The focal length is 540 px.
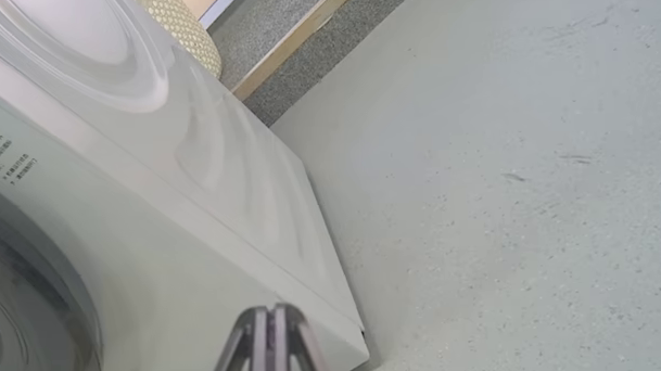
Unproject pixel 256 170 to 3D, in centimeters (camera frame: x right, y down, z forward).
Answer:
(-10.4, -1.9, 72.8)

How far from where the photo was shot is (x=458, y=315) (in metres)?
0.632

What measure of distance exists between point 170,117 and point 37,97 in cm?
20.4

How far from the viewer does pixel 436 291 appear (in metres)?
0.672

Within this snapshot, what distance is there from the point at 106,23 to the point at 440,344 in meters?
0.536

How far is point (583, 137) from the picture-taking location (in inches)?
27.12

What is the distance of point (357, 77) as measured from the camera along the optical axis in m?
1.102

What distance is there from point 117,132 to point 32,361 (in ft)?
0.749

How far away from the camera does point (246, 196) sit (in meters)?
0.636

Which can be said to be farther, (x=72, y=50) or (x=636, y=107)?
(x=636, y=107)

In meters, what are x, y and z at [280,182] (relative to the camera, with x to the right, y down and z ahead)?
(-0.076, -0.003, 0.782)

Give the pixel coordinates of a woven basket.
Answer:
[177,21]

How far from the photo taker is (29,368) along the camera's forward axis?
458 millimetres

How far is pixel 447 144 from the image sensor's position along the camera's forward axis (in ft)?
2.714

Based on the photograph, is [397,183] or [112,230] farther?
[397,183]

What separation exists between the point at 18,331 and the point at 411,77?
0.763 m

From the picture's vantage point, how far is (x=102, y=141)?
43.4 centimetres
